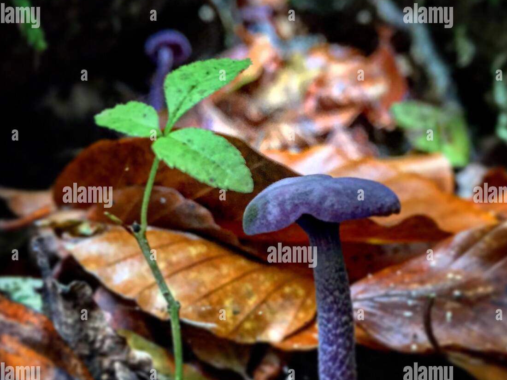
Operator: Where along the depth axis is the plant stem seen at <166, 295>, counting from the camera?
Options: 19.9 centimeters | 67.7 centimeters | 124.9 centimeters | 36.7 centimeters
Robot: 19.9 centimeters
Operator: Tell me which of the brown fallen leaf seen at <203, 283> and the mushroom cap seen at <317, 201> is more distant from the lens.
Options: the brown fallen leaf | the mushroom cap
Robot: the brown fallen leaf
